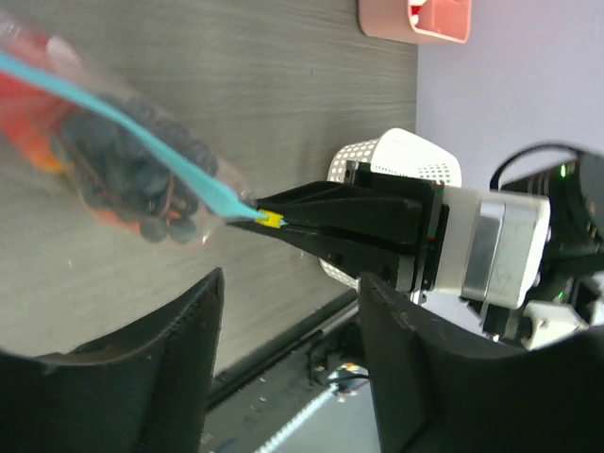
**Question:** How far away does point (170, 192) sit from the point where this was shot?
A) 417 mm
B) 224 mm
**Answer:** B

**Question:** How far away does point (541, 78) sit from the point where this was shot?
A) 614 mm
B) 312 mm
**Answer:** A

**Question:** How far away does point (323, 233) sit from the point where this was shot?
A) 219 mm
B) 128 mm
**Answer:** A

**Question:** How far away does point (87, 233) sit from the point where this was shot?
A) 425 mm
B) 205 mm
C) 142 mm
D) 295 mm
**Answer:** D

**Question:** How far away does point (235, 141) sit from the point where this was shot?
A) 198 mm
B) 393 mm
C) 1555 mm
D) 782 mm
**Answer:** B

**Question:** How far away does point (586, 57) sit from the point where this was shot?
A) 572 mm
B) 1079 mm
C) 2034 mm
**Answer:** A

